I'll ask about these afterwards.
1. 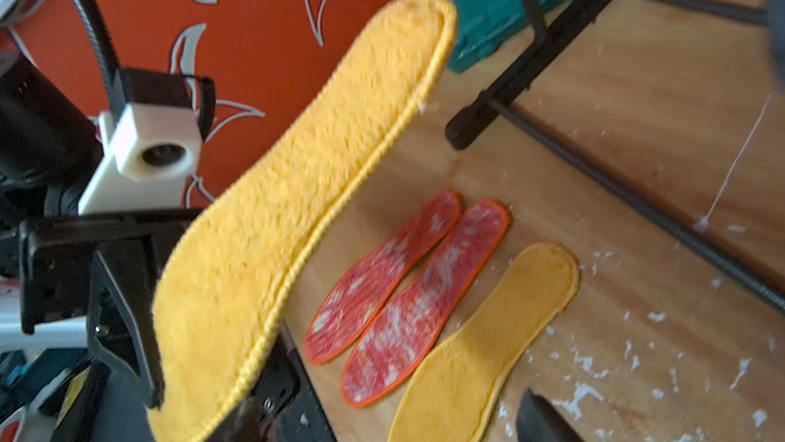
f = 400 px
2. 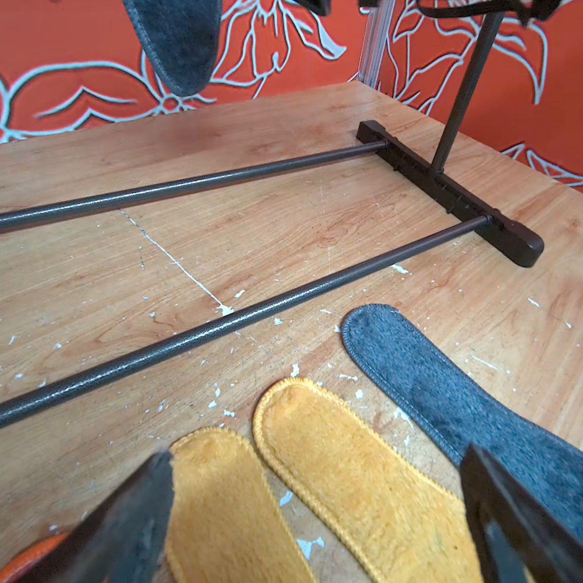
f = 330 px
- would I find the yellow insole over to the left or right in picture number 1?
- Left.
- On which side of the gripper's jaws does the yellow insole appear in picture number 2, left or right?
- Right.
